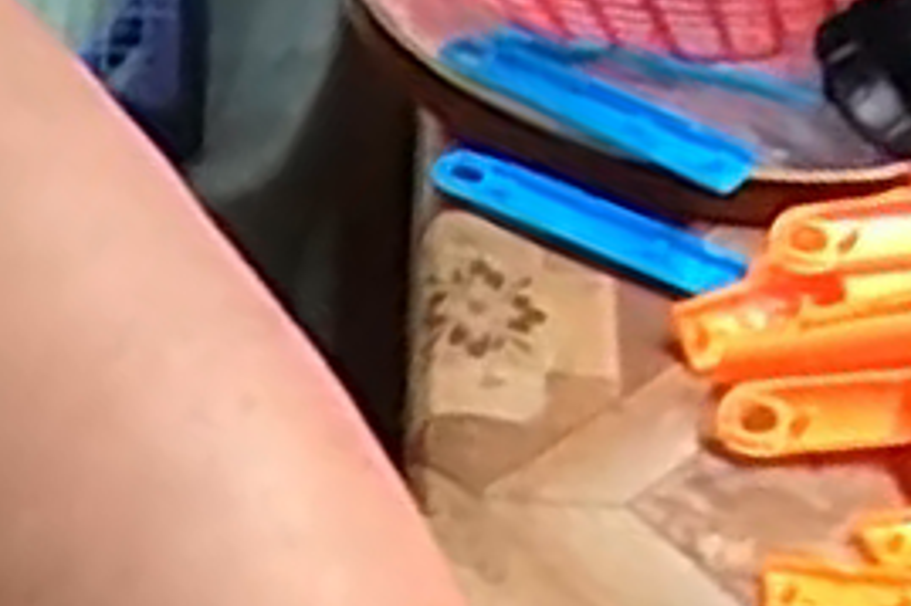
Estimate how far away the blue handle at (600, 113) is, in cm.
45.4
